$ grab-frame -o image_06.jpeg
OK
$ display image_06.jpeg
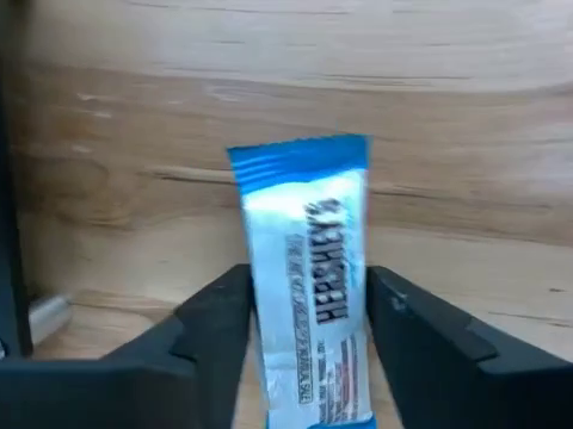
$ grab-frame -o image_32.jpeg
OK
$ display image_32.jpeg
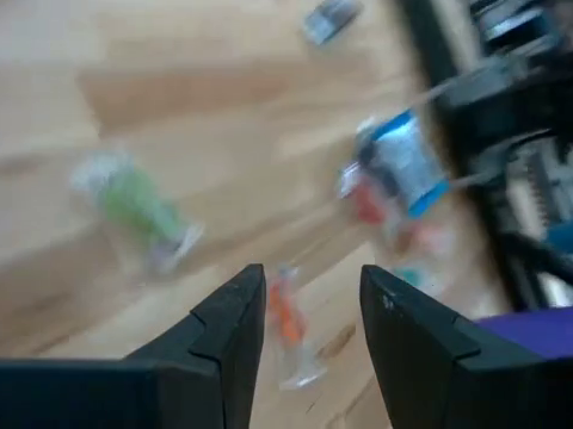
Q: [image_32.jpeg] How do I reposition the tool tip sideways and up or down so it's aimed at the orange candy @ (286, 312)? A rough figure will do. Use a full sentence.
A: Pointing the fingers straight at the orange candy @ (286, 312) calls for a shift of 8mm left and 91mm down.
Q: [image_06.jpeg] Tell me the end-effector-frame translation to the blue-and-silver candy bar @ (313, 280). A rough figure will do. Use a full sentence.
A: Reaching the blue-and-silver candy bar @ (313, 280) means the fingers travel 3mm left, 11mm up and 17mm back.
